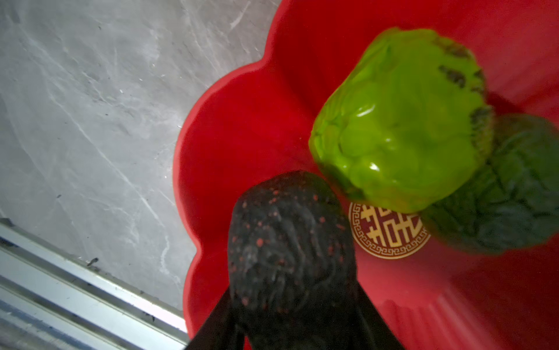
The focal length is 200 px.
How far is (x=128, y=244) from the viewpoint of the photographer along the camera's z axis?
0.154m

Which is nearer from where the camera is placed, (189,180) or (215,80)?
(189,180)

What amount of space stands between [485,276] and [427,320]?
49 mm

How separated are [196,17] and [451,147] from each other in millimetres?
159

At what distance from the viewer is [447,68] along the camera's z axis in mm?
62

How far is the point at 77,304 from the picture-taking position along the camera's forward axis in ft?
0.528

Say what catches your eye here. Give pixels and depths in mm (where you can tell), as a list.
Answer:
- black speckled avocado (290, 242)
- gold emblem (390, 239): 140 mm

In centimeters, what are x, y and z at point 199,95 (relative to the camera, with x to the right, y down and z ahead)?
(-6.4, -4.8, 13.7)

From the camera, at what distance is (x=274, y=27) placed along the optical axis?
0.080 meters

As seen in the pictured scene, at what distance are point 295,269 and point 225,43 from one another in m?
0.137

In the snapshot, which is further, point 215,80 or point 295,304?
point 215,80

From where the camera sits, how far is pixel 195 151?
9.3 cm

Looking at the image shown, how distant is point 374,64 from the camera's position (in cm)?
6.8

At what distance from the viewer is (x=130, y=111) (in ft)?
0.462

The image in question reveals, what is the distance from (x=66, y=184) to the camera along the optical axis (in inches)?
5.93

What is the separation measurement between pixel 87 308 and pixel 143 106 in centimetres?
16.2

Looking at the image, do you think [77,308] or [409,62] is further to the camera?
[77,308]

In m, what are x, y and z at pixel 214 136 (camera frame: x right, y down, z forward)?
(-0.038, -0.015, 0.097)
